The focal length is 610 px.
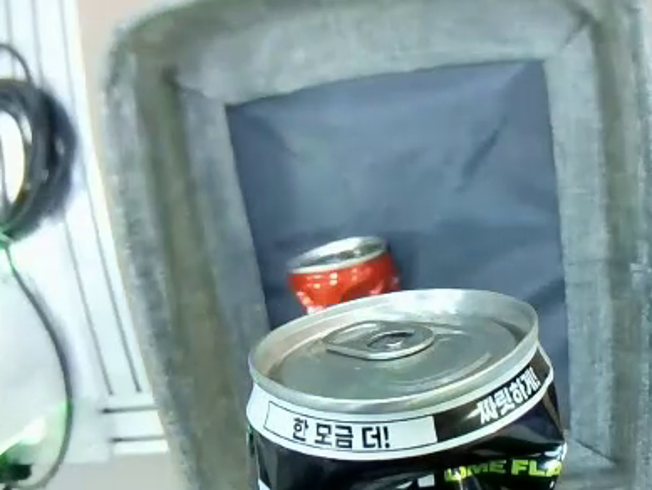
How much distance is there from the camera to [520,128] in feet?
0.94

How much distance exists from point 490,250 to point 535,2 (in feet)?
0.41

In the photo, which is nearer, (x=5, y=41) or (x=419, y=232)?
(x=419, y=232)

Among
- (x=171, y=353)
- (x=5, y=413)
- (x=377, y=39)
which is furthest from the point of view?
(x=5, y=413)

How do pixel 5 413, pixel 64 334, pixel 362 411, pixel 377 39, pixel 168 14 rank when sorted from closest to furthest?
pixel 362 411 < pixel 168 14 < pixel 377 39 < pixel 5 413 < pixel 64 334

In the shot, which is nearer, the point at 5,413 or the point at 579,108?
the point at 579,108

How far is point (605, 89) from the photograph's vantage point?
25.1 cm

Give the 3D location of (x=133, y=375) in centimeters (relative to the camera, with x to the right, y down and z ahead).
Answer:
(-17.3, 11.0, 51.4)

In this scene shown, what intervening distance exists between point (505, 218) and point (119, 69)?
0.20 metres

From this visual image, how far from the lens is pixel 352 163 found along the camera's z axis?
30.5 centimetres

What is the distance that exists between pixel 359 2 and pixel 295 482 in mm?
236

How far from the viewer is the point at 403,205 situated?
0.30 m

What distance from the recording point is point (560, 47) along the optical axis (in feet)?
0.89

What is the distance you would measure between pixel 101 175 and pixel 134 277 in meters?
0.27

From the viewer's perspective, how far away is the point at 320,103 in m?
0.30

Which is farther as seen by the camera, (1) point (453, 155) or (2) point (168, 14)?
(1) point (453, 155)

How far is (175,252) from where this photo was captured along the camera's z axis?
0.29m

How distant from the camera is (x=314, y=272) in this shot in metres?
0.27

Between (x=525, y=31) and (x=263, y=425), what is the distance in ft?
0.79

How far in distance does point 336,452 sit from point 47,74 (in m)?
0.49

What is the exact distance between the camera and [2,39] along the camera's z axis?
0.48 metres

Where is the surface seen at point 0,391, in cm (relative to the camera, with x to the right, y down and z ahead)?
(-27.0, 11.0, 44.1)

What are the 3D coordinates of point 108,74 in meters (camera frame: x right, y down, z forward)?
(-0.091, -0.071, 0.236)
